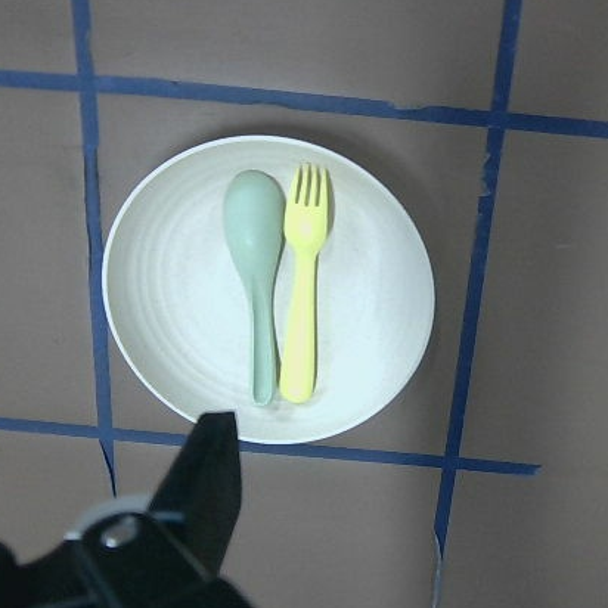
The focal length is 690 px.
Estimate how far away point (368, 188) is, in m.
0.410
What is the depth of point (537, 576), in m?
0.511
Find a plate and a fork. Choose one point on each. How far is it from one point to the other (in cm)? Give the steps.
Plate: pixel (368, 307), depth ≈ 44.4 cm
Fork: pixel (303, 285), depth ≈ 42.8 cm
Gap across the image ≈ 4.2 cm
Depth gap = 44.4 - 42.8 = 1.6 cm
Straight-line distance = √(gap across the image² + depth gap²) = √(4.2² + 1.6²) = 4.5 cm
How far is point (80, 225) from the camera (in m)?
0.428
